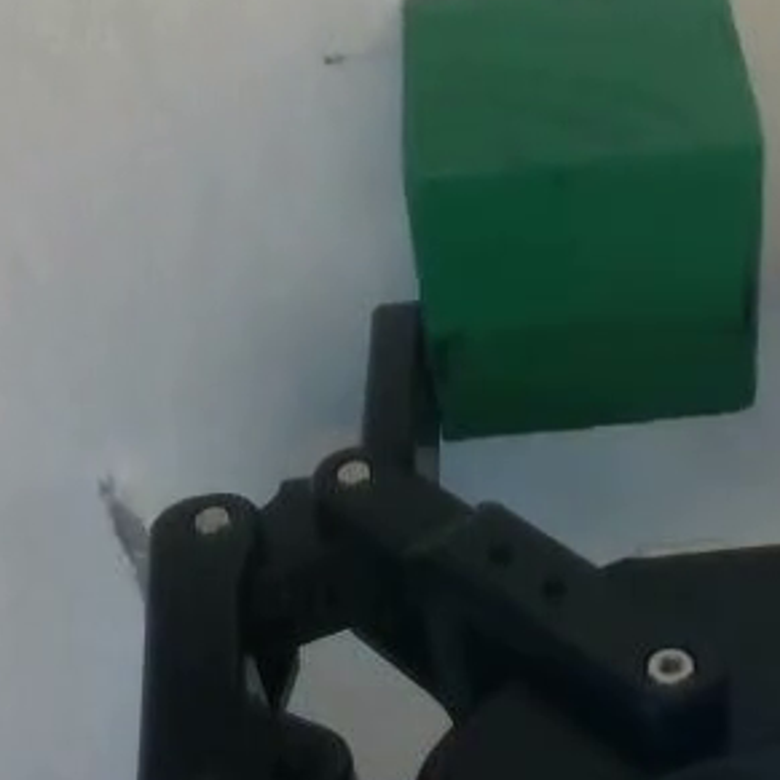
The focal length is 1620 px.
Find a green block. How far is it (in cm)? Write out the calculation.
Position in the image: (582, 188)
Endpoints: (408, 219), (762, 181)
Apparent size = √((762 - 408)² + (219 - 181)²) = 356 px
Physical size ≈ 4.8 cm
Depth = focal length × physical size / apparent size = 1620 × 4.8 / 356 = 21.8 cm
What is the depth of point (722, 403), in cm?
24.5
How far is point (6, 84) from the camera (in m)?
0.259
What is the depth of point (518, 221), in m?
0.221
